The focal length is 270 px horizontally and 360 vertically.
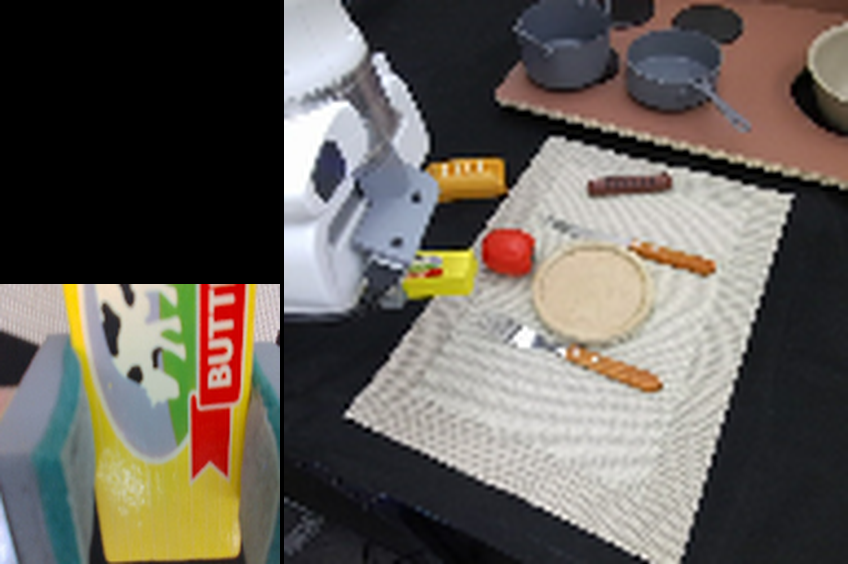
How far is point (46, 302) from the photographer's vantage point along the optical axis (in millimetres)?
166

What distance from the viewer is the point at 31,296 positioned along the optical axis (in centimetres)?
16.5

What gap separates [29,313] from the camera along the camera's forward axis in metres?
0.17

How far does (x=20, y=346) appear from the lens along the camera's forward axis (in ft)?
0.56

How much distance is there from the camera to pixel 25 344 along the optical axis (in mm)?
170
